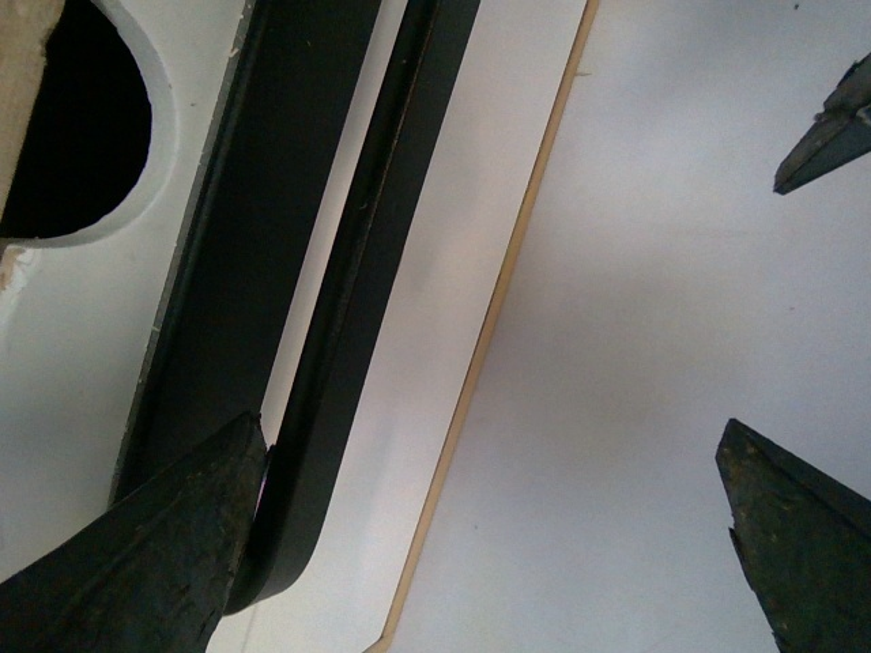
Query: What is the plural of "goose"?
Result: Geese
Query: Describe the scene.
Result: Dark, worn gripper fingers reach in from the edges over a pale, whitish surface. Long black strips and a thin tan line run diagonally across the view. The surface has a few small specks on it.
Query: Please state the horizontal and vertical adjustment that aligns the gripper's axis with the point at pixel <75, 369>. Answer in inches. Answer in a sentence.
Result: Pointing the fingers straight at the point at pixel <75, 369> calls for a shift of 2.6 in to the left and 0.9 in up.
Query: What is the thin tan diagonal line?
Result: A narrow wood-coloured edge or strip
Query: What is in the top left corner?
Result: It is a dark rounded opening cut into a pale panel, with a piece of light wood beside it.
